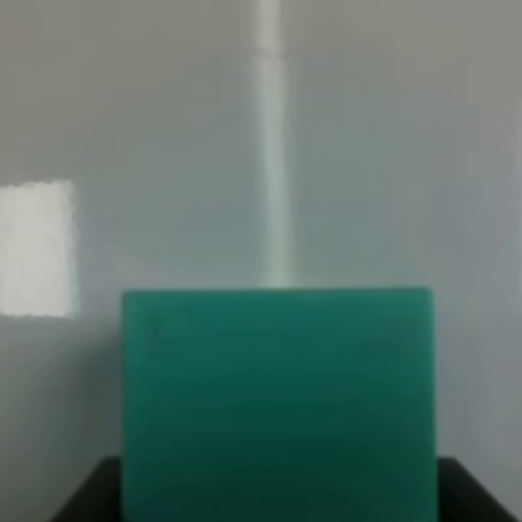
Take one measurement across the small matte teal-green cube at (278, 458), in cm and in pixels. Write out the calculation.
Physical span ~ 4.5 cm
Edges: (123, 460), (435, 456)
Span in pixels = sqrt((435 - 123)**2 + (460 - 456)**2) = 312 px
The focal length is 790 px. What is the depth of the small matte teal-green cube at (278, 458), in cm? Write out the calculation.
Distance = focal length * physical span / span in pixels = 790 * 4.5 / 312 = 11.4 cm
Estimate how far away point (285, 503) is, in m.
0.11
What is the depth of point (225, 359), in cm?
11.6
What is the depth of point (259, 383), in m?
0.12
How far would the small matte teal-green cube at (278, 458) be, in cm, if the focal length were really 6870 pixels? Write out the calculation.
Distance = focal length * physical span / span in pixels = 6870 * 4.5 / 312 = 99.1 cm
